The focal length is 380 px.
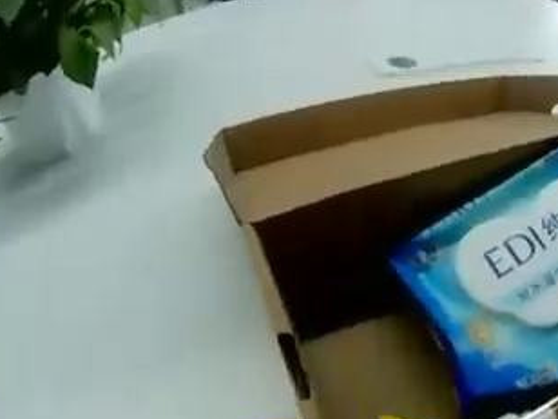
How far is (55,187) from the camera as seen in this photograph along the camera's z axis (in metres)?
0.42

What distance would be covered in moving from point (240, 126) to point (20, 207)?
0.32 meters

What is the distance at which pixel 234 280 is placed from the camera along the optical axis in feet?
0.91

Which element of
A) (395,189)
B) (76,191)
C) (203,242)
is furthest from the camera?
(76,191)

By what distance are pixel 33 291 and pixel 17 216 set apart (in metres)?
0.15

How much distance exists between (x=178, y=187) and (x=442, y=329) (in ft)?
0.91

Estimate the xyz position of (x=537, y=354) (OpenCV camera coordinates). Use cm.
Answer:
(12.8, 7.1, 14.9)

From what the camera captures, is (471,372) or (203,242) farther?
(203,242)

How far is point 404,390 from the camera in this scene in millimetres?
193

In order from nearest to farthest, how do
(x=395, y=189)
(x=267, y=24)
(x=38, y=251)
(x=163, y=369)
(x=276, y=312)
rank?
(x=276, y=312), (x=395, y=189), (x=163, y=369), (x=38, y=251), (x=267, y=24)

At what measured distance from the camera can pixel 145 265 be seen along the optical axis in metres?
0.30

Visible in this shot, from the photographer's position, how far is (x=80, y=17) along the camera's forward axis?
365mm

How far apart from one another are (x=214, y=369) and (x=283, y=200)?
11.8 centimetres

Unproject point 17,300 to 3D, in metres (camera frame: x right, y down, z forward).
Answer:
(-0.264, 0.078, 0.307)

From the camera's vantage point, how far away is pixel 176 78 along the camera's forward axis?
56.2cm

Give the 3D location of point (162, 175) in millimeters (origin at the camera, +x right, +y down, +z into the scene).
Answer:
(-122, -37, 386)

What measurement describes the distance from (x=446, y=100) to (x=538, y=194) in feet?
0.59

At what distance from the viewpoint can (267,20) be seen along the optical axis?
0.70 m

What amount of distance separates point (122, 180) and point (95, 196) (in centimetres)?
3.6

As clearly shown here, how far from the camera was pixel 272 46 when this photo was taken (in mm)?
590

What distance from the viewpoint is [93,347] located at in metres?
0.26

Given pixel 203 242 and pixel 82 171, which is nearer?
pixel 203 242

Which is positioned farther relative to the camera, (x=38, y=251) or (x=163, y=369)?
(x=38, y=251)
